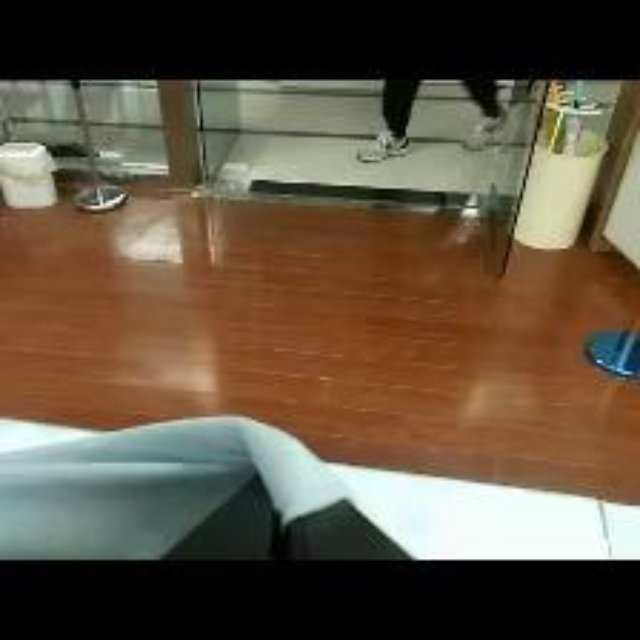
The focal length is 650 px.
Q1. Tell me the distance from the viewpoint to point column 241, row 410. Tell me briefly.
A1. I'd say 0.969 m.

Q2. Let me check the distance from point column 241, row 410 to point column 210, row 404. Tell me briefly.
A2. Around 0.049 m, point to point.

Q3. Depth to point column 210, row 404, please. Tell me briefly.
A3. That's 0.979 m.

